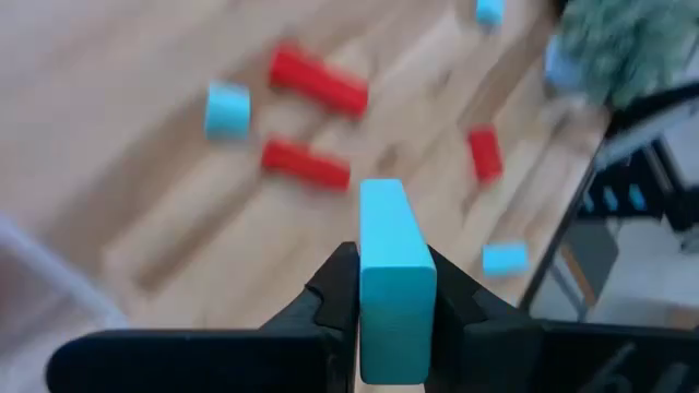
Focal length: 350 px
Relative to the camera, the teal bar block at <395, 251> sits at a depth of 0.081 meters.
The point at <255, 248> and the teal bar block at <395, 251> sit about 0.217 meters from each other.
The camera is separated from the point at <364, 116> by 0.339 meters.
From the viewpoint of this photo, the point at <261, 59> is 0.292 meters away.
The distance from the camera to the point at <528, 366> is 0.044 meters.
